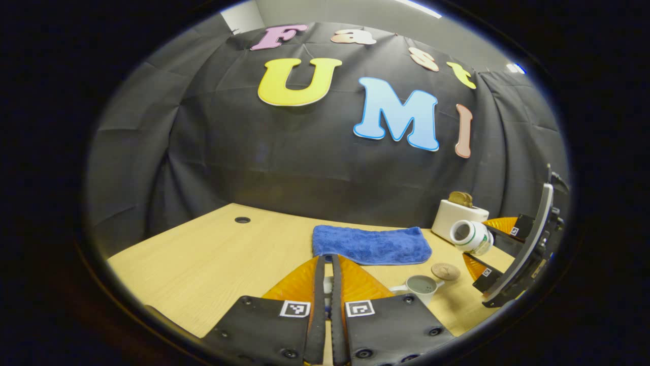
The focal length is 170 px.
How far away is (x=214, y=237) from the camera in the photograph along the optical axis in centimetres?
33.3

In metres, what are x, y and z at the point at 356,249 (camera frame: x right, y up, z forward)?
(0.068, -0.177, 0.380)

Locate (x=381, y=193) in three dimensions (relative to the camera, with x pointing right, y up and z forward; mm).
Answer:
(207, -30, 624)

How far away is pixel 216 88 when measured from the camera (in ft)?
1.549

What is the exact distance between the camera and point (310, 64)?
522 mm

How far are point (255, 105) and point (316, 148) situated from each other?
325 mm

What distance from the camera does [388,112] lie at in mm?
560

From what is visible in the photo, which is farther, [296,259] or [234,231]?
[234,231]

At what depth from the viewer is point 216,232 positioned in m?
0.369

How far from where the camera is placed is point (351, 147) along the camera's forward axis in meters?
0.593

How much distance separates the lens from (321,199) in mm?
637

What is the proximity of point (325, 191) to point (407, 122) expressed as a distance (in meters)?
0.460

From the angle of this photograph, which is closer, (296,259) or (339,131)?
(296,259)

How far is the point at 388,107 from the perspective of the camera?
556mm

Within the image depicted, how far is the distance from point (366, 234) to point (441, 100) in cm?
75.7

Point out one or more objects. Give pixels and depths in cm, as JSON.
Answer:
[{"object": "wooden table", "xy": [213, 264], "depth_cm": 22.9}, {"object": "blue towel", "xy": [370, 245], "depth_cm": 40.1}, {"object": "coaster", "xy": [445, 271], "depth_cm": 27.7}]

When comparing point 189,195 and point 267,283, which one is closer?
point 267,283

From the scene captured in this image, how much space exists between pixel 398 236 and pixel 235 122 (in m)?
0.765
